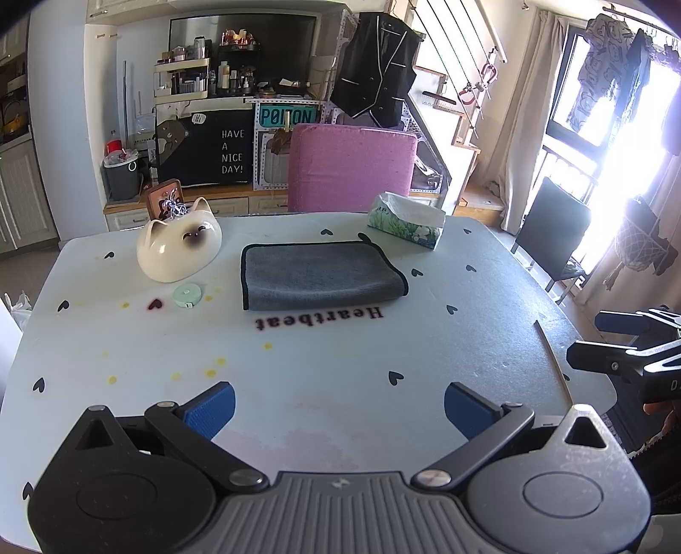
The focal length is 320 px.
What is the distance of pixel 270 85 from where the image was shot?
5.446 feet

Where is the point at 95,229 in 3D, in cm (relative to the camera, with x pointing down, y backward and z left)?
(-53.1, -159.7, 161.7)

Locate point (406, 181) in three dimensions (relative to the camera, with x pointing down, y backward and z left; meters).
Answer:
(-0.802, -1.837, -0.422)

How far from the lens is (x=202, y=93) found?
4.449 feet

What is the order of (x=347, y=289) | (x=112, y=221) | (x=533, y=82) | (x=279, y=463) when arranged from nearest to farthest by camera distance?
(x=279, y=463)
(x=347, y=289)
(x=112, y=221)
(x=533, y=82)

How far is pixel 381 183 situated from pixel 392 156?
0.185 metres

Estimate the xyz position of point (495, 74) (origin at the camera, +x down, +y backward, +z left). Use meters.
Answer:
(-1.625, -1.538, -1.081)

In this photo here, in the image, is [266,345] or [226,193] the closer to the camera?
[266,345]

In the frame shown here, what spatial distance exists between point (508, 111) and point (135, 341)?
316.0cm

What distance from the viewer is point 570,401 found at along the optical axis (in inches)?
18.31

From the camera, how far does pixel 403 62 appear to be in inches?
53.91

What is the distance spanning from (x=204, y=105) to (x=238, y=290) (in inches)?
60.15

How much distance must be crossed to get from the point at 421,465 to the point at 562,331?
500 millimetres

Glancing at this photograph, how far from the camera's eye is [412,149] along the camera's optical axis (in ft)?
5.593

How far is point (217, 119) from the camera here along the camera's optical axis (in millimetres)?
1492

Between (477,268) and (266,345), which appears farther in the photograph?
(477,268)

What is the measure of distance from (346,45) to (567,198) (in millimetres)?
1416

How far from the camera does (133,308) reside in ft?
1.555

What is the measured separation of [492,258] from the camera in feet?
2.505

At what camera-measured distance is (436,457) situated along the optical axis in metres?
0.381

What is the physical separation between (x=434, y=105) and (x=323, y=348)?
6.315ft

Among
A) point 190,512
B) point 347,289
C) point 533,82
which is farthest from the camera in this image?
point 533,82
